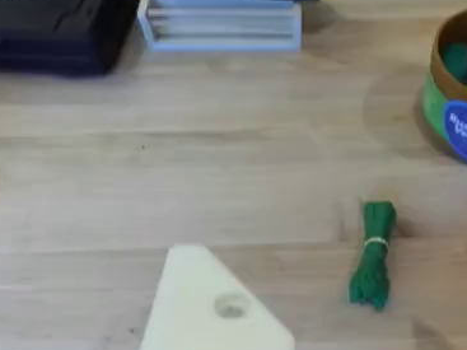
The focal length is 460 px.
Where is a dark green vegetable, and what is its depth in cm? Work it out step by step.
Location: (373, 253)
Opposite edges: (368, 305), (376, 201)
Size in the image = sqrt((376 - 368)^2 + (305 - 201)^2) = 104 px
Physical size: about 9.3 cm
Depth = focal length * physical size / size in the image = 460 * 9.3 / 104 = 41.1 cm
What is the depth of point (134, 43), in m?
0.566
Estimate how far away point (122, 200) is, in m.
0.445
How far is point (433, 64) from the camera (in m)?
0.424
